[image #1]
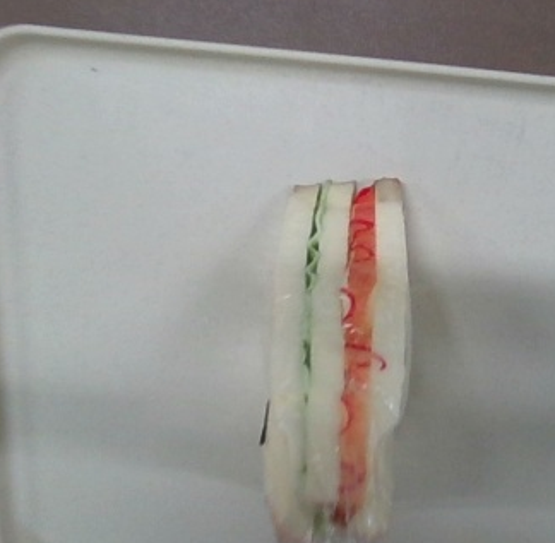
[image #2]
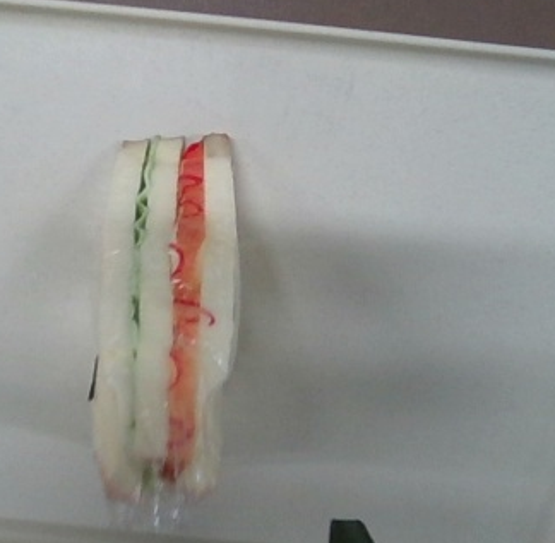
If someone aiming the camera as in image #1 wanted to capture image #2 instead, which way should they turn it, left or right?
right

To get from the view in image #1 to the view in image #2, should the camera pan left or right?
right

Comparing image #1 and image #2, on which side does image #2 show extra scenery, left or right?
right

